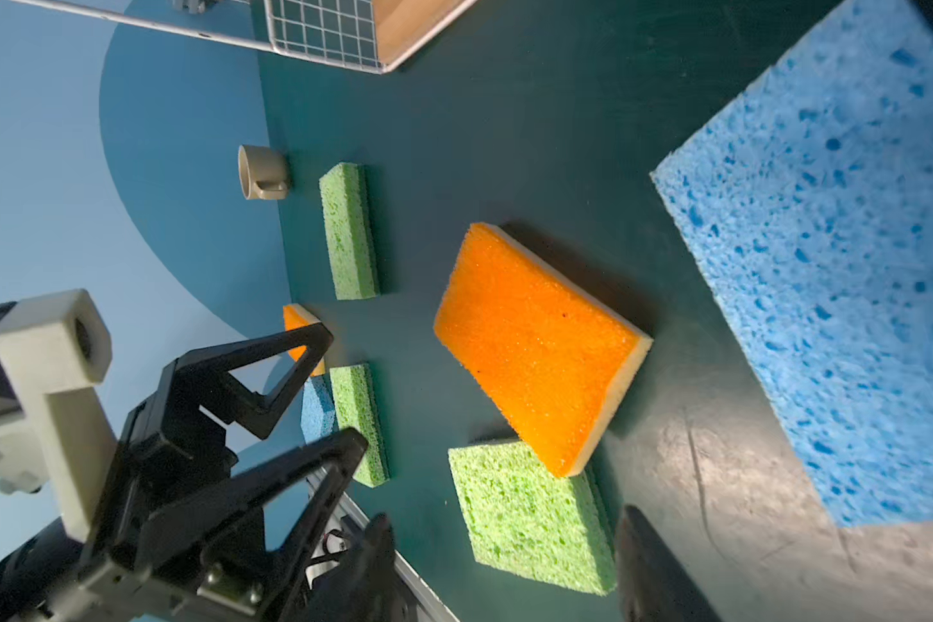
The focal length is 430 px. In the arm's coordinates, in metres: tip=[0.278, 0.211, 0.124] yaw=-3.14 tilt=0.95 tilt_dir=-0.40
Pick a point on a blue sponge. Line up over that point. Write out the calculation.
Blue sponge: at (904, 252)
Where the gripper would land: (726, 403)
Error right in the picture ≈ 0.047 m
Error up in the picture ≈ 0.056 m
Picture right, in the arm's axes = (cos(yaw), sin(yaw)) = (cos(-3.14), sin(-3.14)) = (-1.000, -0.002)
Picture up, in the arm's axes = (-sin(yaw), cos(yaw)) = (0.002, -1.000)
Move = error right × picture right + error up × picture up = 0.047 × (-1.000, -0.002) + 0.056 × (0.002, -1.000) = (-0.047, -0.056) m
New position = tip + move = (0.278, 0.211) + (-0.047, -0.056) = (0.231, 0.155) m
Length of the move = √((-0.047)² + (-0.056)²) = 0.073 m
Lined up before moving (within 0.02 m)? 0.073 ≥ 0.02, so no
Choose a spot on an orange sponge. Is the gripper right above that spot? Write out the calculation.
Orange sponge: at (537, 345)
Where the gripper would land: (726, 403)
Error right in the picture ≈ -0.074 m
Error up in the picture ≈ 0.010 m
Picture right, in the arm's axes = (cos(yaw), sin(yaw)) = (cos(-3.14), sin(-3.14)) = (-1.000, -0.002)
Picture up, in the arm's axes = (-sin(yaw), cos(yaw)) = (0.002, -1.000)
Move = error right × picture right + error up × picture up = -0.074 × (-1.000, -0.002) + 0.010 × (0.002, -1.000) = (0.074, -0.010) m
New position = tip + move = (0.278, 0.211) + (0.074, -0.010) = (0.352, 0.201) m
Length of the move = √(0.074² + (-0.010)²) = 0.075 m
Lined up (within 0.02 m)? 0.075 ≥ 0.02, so no
